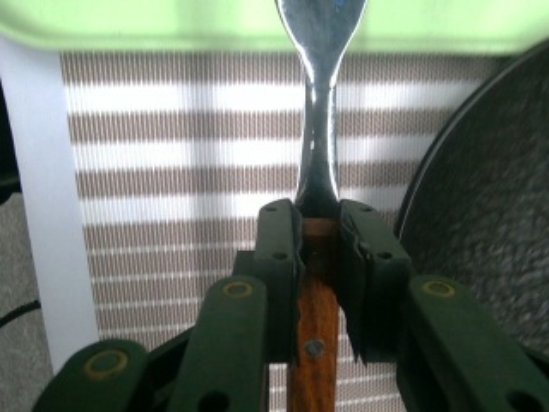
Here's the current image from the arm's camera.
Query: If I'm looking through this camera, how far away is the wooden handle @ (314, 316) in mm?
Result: It's about 90 mm away.
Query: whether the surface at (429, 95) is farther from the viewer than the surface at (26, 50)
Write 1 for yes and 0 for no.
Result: 1
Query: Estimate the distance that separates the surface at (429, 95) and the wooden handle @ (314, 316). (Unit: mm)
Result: About 120 mm, straight-line.
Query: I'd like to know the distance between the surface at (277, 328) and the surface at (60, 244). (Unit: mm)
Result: It comes to 124 mm.
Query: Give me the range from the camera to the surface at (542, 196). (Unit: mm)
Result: About 168 mm.
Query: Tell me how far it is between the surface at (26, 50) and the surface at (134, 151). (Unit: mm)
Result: About 52 mm.
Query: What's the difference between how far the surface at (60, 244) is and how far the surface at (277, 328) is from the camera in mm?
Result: About 85 mm further away.
